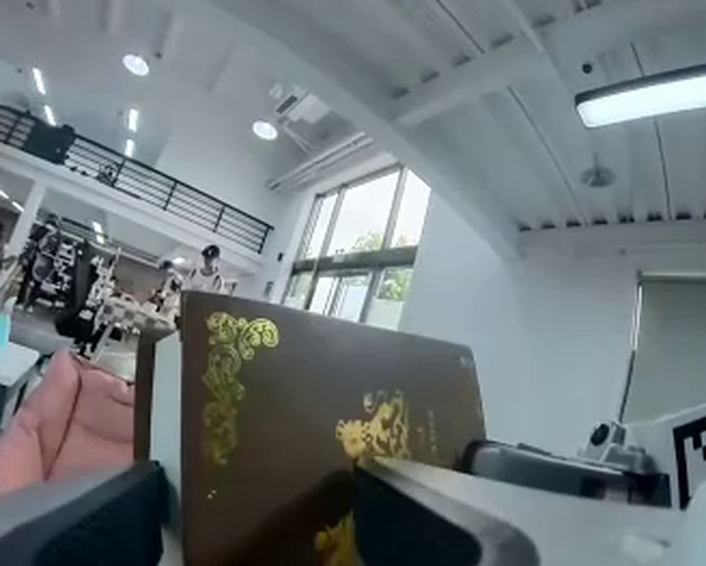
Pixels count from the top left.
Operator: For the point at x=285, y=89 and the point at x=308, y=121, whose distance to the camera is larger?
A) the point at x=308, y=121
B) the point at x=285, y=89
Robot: A
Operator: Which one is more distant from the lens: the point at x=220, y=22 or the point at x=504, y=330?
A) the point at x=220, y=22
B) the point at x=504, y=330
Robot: B
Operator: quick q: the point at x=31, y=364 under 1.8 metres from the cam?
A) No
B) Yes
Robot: B
